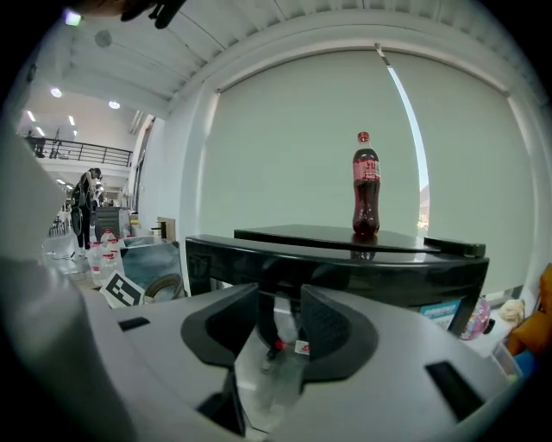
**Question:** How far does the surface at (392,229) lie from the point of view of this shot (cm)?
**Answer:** 58 centimeters

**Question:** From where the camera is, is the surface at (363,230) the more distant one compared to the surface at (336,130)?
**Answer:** no

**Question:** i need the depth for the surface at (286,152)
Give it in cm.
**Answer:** 81 centimeters

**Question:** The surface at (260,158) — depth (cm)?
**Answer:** 89 centimeters

